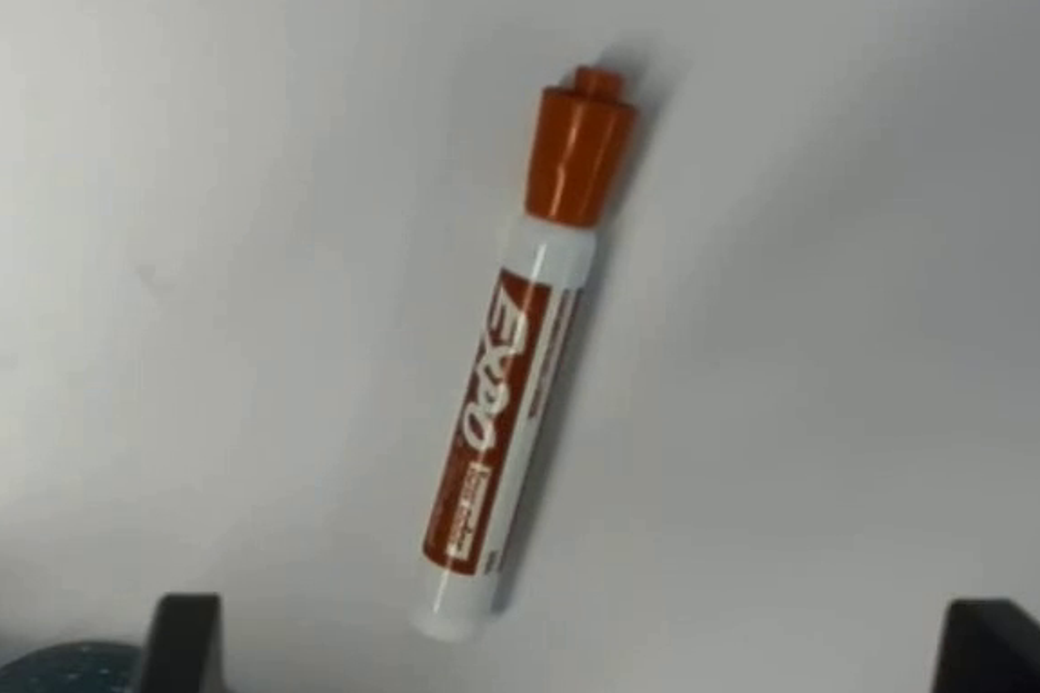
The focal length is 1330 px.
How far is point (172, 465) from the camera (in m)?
0.302
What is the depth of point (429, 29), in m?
0.259
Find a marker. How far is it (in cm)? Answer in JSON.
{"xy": [583, 131], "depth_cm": 25.0}
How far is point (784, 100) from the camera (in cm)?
25.4
